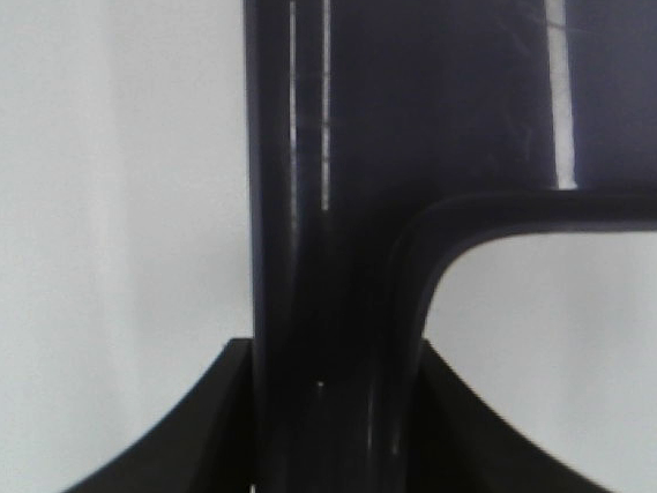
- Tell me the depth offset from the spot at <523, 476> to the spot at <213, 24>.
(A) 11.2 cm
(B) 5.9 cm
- (A)
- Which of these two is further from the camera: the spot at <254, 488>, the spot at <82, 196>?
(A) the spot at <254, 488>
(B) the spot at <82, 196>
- (B)
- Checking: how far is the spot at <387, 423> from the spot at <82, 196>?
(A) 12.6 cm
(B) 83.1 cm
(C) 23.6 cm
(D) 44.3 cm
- (A)
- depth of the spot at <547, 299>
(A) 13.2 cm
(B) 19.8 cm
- (B)
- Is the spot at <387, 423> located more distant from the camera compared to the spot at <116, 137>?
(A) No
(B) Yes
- (A)
